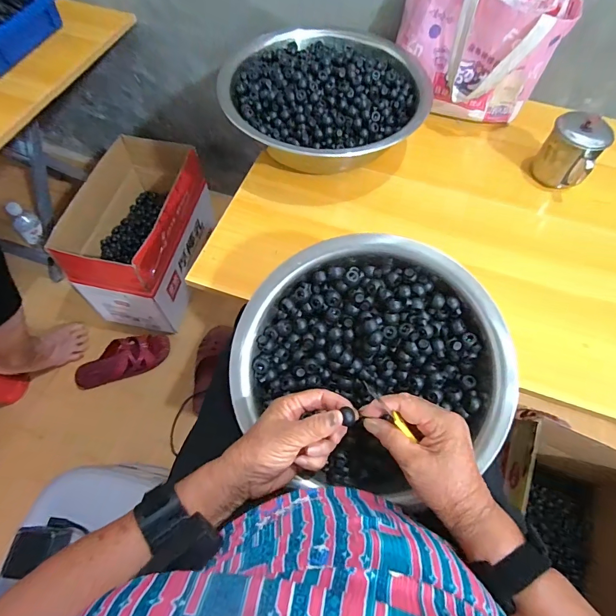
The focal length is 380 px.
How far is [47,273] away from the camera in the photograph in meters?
1.113

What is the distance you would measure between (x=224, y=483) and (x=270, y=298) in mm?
193

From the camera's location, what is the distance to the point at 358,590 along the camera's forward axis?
0.709 ft

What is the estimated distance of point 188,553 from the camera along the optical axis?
0.283m

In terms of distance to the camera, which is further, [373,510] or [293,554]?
[373,510]

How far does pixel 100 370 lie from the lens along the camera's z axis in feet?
3.042

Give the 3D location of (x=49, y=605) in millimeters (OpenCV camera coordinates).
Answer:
(-180, 206, 265)

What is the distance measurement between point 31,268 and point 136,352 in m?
0.437

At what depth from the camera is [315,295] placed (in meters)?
0.435

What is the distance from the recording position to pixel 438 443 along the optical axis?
329 mm

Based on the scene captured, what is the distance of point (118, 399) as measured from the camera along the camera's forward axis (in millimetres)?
939

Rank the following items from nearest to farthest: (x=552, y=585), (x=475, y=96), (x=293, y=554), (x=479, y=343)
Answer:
1. (x=293, y=554)
2. (x=552, y=585)
3. (x=479, y=343)
4. (x=475, y=96)

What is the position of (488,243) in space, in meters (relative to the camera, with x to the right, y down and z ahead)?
(0.357, -0.127, 0.754)

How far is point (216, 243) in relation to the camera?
566 mm

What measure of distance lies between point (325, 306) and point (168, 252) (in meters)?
0.604

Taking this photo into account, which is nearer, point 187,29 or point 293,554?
point 293,554

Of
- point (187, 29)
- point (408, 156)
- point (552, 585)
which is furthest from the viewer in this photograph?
point (187, 29)

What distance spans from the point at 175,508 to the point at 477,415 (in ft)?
0.995

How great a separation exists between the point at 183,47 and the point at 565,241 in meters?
0.919

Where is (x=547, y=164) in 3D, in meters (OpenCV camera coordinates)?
(0.380, -0.229, 0.608)

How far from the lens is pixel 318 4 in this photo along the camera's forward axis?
2.452ft

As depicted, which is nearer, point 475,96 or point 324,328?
point 324,328

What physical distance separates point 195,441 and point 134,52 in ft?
3.238
